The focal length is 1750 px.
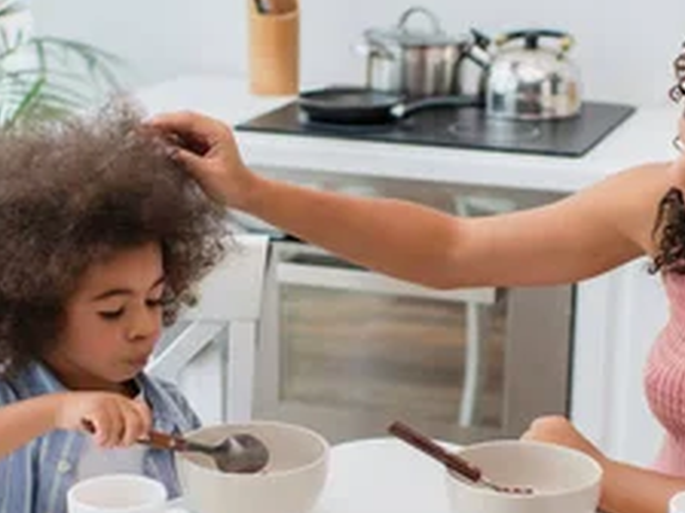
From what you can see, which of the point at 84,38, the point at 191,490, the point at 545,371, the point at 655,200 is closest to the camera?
the point at 191,490

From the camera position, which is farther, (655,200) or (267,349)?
(267,349)

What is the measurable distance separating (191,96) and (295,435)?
1.69m

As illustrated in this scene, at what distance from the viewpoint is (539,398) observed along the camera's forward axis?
2.78 m

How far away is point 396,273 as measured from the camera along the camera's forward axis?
1999 millimetres

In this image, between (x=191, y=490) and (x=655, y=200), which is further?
(x=655, y=200)

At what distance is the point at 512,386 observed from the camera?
9.12 feet

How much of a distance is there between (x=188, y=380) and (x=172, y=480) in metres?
1.36

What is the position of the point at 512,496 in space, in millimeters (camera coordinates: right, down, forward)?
(146, 207, 1497)

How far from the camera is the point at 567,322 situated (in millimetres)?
2739

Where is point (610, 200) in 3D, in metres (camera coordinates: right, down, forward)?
(0.29, -0.06, 1.93)

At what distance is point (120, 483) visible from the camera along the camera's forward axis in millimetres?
1471

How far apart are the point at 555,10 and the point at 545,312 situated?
0.73 m

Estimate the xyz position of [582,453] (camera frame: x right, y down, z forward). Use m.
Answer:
(0.22, 0.18, 1.60)

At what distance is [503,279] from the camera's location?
79.4 inches

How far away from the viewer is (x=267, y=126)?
2.92 metres

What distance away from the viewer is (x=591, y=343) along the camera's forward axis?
9.00 ft

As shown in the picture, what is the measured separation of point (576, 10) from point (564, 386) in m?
0.79

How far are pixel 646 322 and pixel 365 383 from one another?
48 centimetres

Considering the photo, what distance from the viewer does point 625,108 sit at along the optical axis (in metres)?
3.11

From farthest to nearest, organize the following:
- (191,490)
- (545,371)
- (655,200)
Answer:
(545,371)
(655,200)
(191,490)

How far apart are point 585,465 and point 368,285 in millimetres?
1254
